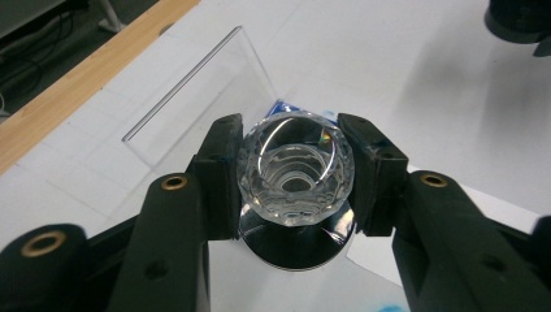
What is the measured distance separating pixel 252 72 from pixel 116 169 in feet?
0.61

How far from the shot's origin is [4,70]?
1.46 metres

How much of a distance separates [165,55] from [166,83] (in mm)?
56

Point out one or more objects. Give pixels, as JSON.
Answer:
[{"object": "faceted clear glass stamp", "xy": [295, 173]}]

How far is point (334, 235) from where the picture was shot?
0.11m

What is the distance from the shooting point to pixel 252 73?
0.34 m

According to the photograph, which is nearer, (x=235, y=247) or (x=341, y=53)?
(x=235, y=247)

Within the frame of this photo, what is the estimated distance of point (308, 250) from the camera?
10.7 centimetres

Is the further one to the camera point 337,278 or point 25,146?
point 25,146

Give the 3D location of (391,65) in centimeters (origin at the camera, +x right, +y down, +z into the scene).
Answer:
(13.7, -10.8, 33.3)

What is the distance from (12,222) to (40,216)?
0.03 m

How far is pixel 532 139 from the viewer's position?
10.45 inches

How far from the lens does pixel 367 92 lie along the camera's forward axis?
0.31m

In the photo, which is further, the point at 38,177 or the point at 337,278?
the point at 38,177

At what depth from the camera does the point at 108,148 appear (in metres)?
0.29

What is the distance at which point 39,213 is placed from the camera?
260mm

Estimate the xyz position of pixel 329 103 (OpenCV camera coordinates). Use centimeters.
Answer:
(5.8, -5.8, 30.8)

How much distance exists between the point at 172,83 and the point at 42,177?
0.545 feet
